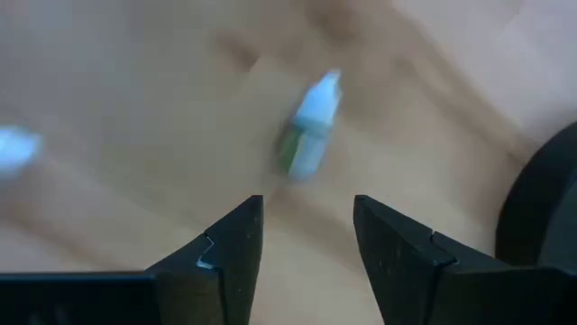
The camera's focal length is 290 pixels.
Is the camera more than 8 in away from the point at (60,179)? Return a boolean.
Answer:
false
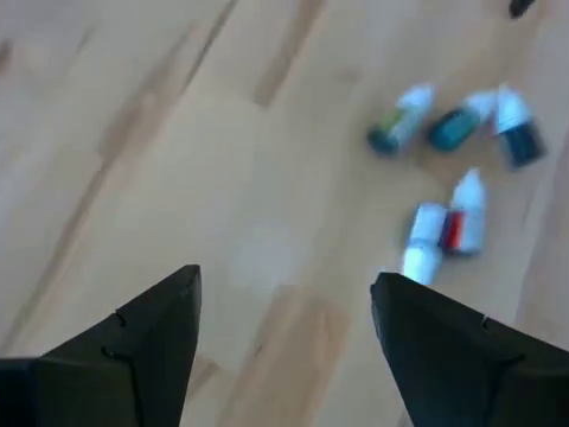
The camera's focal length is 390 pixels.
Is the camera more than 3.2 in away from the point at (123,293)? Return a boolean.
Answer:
true
